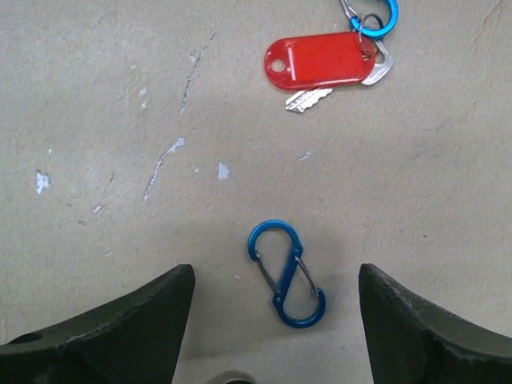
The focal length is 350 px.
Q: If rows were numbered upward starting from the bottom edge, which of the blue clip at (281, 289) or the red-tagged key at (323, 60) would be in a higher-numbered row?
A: The red-tagged key
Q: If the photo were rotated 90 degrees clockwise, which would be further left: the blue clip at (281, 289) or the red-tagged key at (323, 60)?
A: The blue clip
